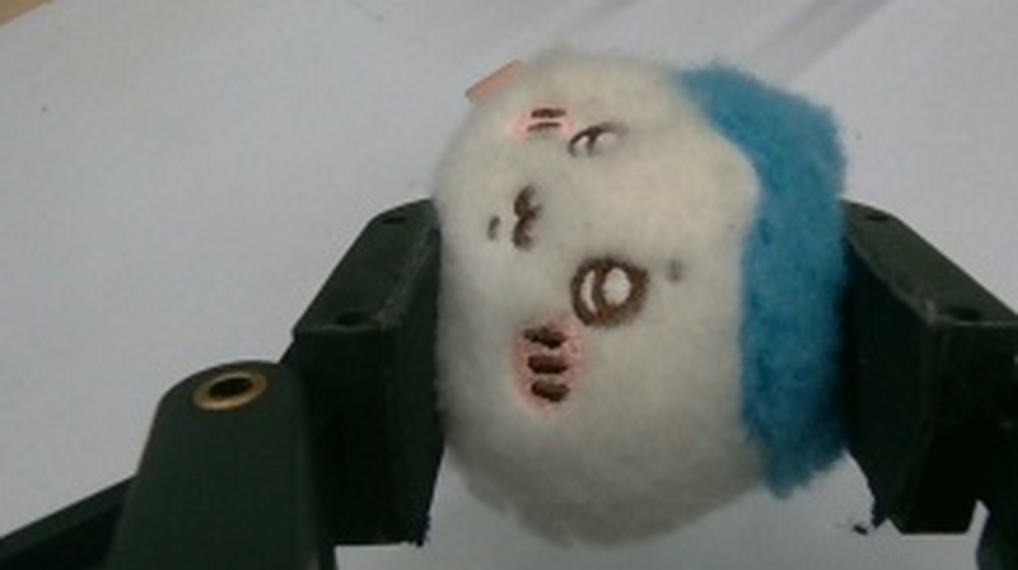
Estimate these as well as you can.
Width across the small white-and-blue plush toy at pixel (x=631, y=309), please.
5.1 cm
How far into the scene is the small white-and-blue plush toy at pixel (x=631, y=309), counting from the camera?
9.2 cm
